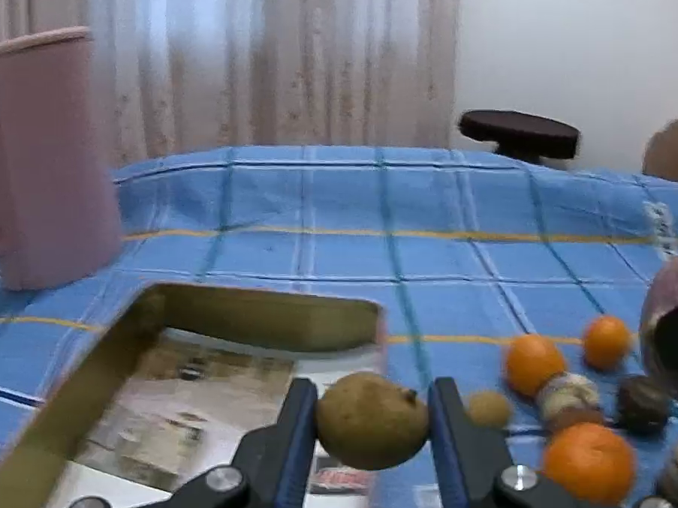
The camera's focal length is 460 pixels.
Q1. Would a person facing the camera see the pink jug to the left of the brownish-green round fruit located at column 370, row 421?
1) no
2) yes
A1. 1)

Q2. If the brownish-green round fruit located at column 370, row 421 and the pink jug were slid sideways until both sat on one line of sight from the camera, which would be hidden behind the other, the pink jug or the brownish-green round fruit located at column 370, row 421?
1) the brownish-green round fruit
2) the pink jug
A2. 2)

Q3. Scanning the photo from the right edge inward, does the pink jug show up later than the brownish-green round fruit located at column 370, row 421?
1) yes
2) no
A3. 1)

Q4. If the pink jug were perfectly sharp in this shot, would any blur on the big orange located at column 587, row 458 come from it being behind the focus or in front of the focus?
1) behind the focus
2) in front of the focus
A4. 2)

